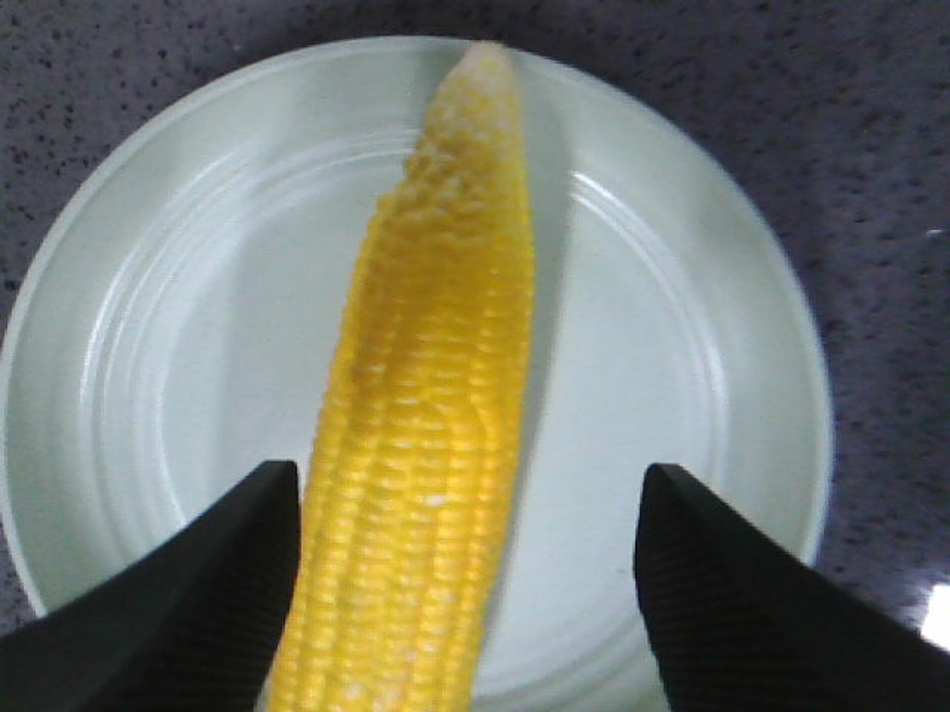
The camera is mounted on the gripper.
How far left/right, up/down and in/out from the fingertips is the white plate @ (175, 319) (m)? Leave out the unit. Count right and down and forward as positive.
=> -0.073, -0.008, 0.071
